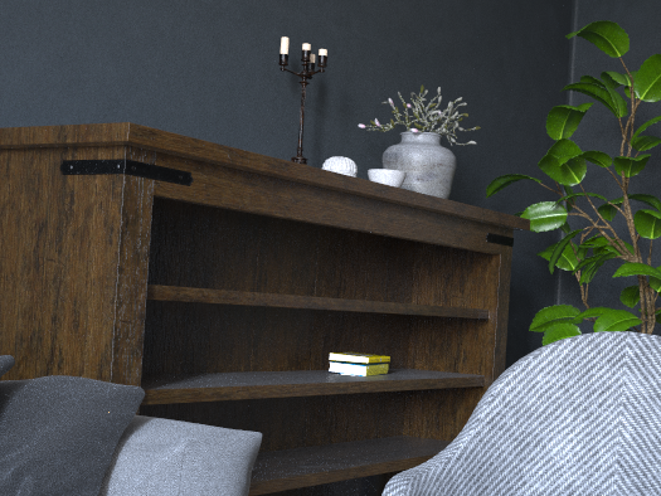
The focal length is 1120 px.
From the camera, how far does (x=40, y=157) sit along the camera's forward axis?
2.53 metres

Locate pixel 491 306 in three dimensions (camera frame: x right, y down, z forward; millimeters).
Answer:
(554, 201, 3803)

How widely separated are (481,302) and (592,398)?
6.76 ft

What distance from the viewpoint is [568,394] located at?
1.84 meters

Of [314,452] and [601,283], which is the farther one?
[601,283]

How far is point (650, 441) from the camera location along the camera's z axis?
1785mm

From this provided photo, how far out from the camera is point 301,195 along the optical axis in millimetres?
2871

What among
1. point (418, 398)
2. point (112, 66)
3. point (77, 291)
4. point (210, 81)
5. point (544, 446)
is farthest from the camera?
point (418, 398)

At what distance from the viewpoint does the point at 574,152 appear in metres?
3.91

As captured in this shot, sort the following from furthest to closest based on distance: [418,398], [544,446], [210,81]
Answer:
1. [418,398]
2. [210,81]
3. [544,446]

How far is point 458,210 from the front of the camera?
3.46 meters

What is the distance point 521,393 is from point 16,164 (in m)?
1.33

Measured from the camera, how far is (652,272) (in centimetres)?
374

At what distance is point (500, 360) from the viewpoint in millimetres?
3818

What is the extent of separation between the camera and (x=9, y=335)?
2544mm

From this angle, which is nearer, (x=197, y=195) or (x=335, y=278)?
(x=197, y=195)

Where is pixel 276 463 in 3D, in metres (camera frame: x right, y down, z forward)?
(-0.15, 0.61, 3.14)

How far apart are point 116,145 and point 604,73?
2449 mm

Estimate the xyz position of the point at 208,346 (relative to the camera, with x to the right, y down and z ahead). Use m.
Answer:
(-0.34, 0.28, 3.17)

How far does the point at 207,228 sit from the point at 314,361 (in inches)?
26.1

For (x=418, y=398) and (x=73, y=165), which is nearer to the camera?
(x=73, y=165)

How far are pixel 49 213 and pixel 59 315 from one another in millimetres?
225

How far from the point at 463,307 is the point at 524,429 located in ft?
6.08
